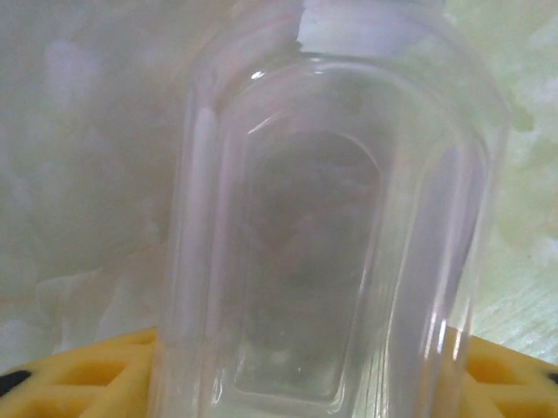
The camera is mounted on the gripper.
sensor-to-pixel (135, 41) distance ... 11.1 cm
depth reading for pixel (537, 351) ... 10.3 cm
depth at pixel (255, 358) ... 10.8 cm
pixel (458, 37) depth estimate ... 10.4 cm
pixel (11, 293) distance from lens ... 11.4 cm
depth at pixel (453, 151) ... 10.3 cm
